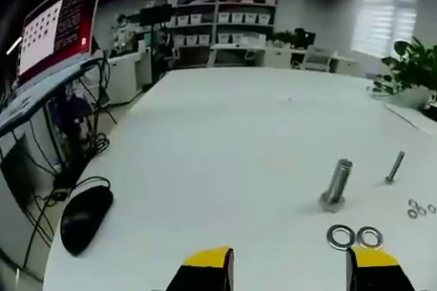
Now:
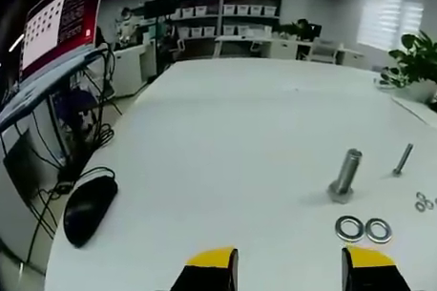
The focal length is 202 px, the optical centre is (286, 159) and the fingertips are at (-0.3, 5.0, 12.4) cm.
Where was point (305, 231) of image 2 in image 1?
[298, 240]
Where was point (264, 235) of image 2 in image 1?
[258, 243]
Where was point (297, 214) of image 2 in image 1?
[289, 223]
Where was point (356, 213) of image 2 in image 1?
[347, 222]
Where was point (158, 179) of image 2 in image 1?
[153, 189]
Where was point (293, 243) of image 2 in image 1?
[286, 252]
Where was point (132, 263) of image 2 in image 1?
[128, 270]
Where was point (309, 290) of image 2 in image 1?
out of view
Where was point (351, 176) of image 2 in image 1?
[342, 186]
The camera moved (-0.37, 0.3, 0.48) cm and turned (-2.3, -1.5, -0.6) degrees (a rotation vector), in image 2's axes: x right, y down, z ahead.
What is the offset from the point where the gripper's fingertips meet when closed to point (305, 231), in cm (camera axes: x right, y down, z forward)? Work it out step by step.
In image 1: (298, 240)
Lens distortion: small
Without the rotation = (298, 240) rotated by (2.3, 1.5, 0.6) degrees = (302, 231)
Disparity in x = 302 - 305 = -3 px, too small to triangulate
Depth by eye ≈ 21.0 cm
Right of the camera ≈ 2.1 cm
Down from the camera ≈ 7.8 cm
Offset = (right, down, depth) - fingertips = (2.1, 7.8, 21.0) - (-0.3, 5.0, 12.4) = (2.4, 2.8, 8.6) cm
Between the fingers? no
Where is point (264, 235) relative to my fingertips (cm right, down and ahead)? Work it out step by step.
In image 1: (258, 243)
Lens distortion: small
Without the rotation = (258, 243) rotated by (2.3, 1.5, 0.6) degrees = (263, 233)
Disparity in y = 233 - 235 = -2 px, too small to triangulate
Depth by eye ≈ 20.1 cm
Right of the camera ≈ -2.3 cm
Down from the camera ≈ 7.9 cm
Offset = (right, down, depth) - fingertips = (-2.3, 7.9, 20.1) - (-0.3, 5.0, 12.4) = (-2.0, 2.9, 7.7) cm
Between the fingers? no
